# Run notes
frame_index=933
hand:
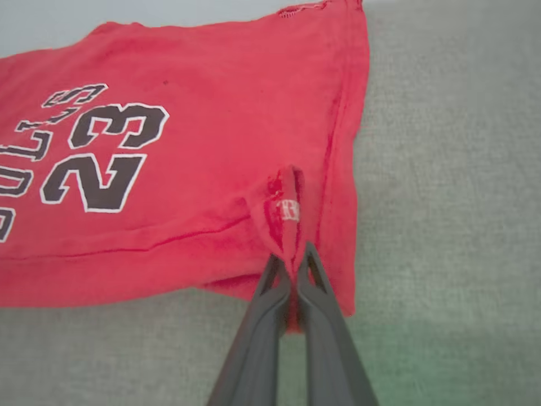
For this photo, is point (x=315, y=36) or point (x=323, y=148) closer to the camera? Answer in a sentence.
Measured from the camera, the closer of point (x=315, y=36) and point (x=323, y=148) is point (x=323, y=148).
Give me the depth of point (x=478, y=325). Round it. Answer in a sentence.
Measured from the camera, point (x=478, y=325) is 13 centimetres away.
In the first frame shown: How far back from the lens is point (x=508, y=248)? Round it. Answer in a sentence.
Point (x=508, y=248) is at a depth of 14 centimetres.
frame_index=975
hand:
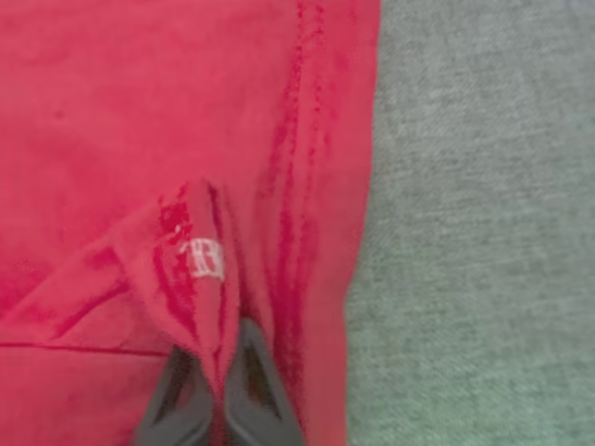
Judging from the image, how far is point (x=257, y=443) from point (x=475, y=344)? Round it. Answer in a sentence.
In the real scene, point (x=257, y=443) and point (x=475, y=344) are separated by 5 centimetres, point to point.
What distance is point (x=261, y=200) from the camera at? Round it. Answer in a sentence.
Point (x=261, y=200) is at a depth of 11 centimetres.
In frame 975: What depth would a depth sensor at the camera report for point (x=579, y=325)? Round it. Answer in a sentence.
Point (x=579, y=325) is at a depth of 10 centimetres.
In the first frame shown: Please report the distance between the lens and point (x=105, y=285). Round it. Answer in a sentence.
The distance between the camera and point (x=105, y=285) comes out to 15 centimetres.
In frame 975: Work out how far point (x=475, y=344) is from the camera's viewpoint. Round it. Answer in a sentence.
In camera coordinates, point (x=475, y=344) has a depth of 10 centimetres.
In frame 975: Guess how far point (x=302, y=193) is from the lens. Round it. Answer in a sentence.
Along the camera's viewing axis, point (x=302, y=193) is 11 centimetres out.
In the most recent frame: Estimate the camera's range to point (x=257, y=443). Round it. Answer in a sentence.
The camera is separated from point (x=257, y=443) by 7 centimetres.
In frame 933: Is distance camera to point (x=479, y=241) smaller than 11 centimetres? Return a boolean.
False
